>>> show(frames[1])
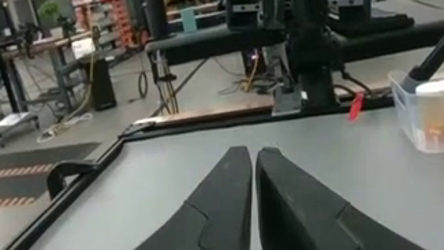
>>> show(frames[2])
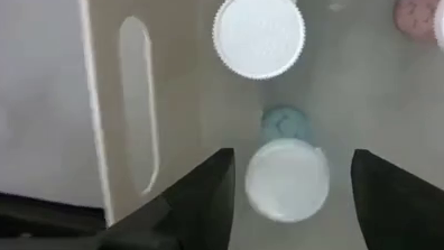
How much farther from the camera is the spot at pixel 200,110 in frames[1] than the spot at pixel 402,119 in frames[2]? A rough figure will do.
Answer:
0.52 m
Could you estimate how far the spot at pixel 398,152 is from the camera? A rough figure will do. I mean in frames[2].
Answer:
0.18 m
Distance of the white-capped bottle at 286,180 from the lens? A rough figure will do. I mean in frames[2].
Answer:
0.13 m
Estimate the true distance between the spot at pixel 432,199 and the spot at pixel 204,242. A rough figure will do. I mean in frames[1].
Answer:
0.38 m
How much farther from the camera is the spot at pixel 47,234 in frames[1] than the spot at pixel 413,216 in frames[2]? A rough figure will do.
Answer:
0.41 m
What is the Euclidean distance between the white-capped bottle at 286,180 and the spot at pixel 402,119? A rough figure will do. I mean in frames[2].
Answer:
0.09 m
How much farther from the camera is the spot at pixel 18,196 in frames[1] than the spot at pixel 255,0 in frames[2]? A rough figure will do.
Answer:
2.32 m
